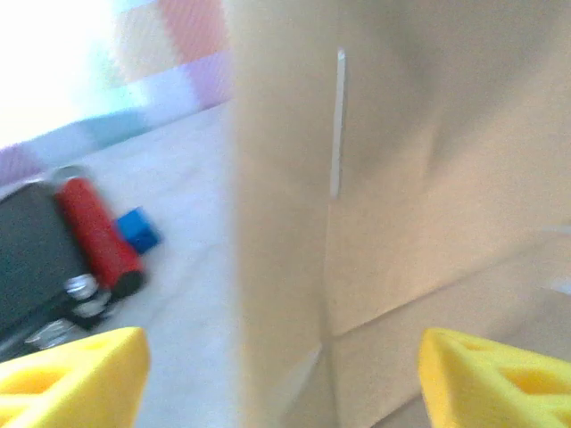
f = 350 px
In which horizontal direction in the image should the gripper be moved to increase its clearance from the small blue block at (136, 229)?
right
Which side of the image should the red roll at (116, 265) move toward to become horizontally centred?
right
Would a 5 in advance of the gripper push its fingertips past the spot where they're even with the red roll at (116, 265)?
no
